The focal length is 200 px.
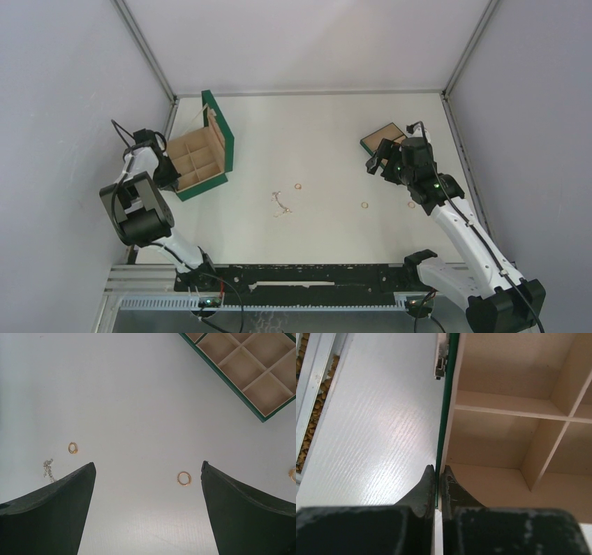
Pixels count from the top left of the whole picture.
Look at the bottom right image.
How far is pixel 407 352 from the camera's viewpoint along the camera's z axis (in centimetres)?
14.4

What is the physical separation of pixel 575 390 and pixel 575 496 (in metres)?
0.090

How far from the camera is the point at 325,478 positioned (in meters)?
0.214

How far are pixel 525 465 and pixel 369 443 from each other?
144 millimetres

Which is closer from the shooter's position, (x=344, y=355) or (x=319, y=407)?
(x=344, y=355)

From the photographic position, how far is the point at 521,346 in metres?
0.134

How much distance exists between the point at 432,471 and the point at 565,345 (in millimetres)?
123

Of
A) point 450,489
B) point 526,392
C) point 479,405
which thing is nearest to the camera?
point 450,489

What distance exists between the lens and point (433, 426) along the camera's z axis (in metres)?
0.177

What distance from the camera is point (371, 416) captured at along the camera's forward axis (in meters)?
0.173

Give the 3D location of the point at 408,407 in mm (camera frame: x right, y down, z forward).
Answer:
(-30, -31, 167)

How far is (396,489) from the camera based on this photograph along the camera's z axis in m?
0.221

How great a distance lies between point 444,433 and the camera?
11.1 cm

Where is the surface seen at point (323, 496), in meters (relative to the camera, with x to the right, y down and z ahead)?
(-0.141, 0.061, 0.229)

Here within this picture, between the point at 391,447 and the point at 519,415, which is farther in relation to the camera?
the point at 391,447

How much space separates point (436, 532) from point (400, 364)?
4.76 inches

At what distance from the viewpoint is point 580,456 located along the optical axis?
17.7cm
